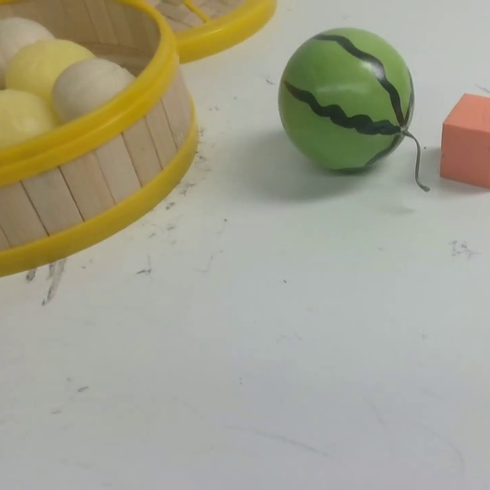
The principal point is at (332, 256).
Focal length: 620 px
From the gripper camera's point of view, where exactly is the watermelon ball? Please answer with x, y, z in metres using the axes x right, y up, z backward. [0.006, 0.082, -0.318]
